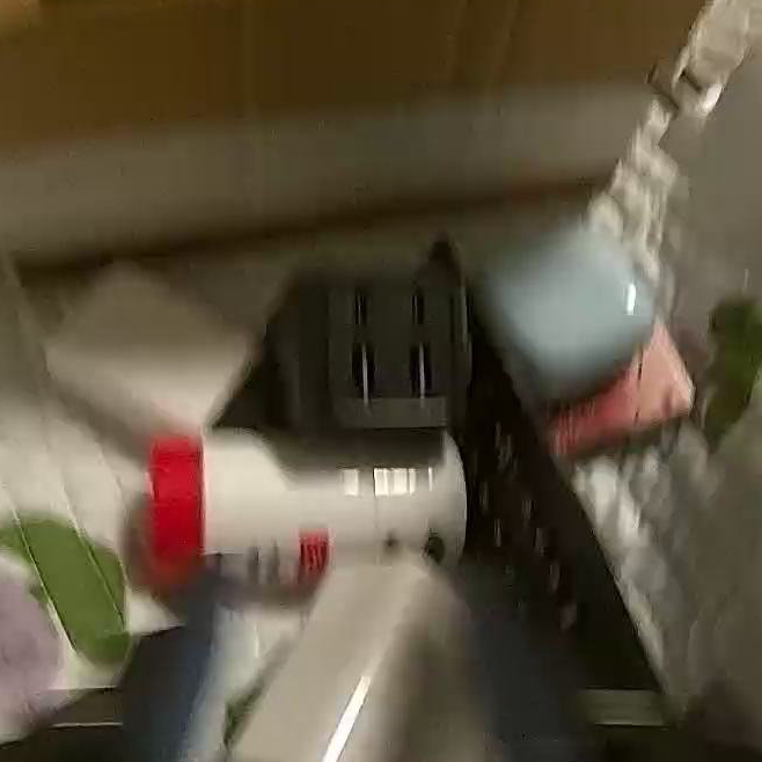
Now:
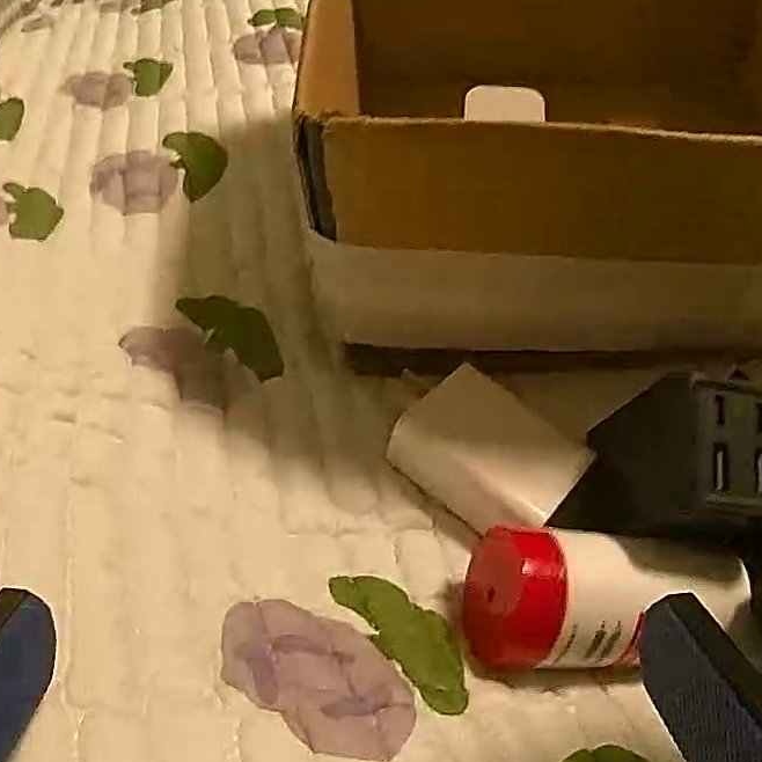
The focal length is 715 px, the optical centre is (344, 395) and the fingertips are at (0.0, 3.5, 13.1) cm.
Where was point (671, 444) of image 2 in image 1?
[312, 348]
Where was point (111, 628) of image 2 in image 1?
out of view
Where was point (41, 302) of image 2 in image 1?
out of view
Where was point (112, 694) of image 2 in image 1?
out of view
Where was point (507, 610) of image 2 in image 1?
[154, 538]
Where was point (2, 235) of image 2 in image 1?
out of view
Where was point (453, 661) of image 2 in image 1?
[113, 593]
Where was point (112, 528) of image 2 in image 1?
out of view
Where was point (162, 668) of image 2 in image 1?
out of view
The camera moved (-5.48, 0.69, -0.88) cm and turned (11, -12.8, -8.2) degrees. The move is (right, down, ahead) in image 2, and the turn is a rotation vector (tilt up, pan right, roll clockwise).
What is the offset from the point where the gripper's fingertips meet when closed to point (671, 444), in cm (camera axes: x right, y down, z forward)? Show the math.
Same point in image 1: (312, 348)
Lens distortion: too large to triangulate
Depth by eye ≈ 16.8 cm
Right of the camera ≈ 8.3 cm
Down from the camera ≈ 1.2 cm
From the fingertips = (right, down, depth) − fingertips = (8.3, 1.2, 16.8) − (0.0, 3.5, 13.1) = (8.3, -2.3, 3.7) cm
Would closing now pinch that exact spot? no
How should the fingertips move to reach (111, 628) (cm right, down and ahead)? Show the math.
Same point in image 1: out of view, so can't triangulate
Depth by eye ≈ 13.5 cm
Right of the camera ≈ -4.8 cm
Down from the camera ≈ 4.8 cm
From the fingertips = (right, down, depth) − fingertips = (-4.8, 4.8, 13.5) − (0.0, 3.5, 13.1) = (-4.8, 1.3, 0.4) cm
Would closing now pinch that exact spot? maybe
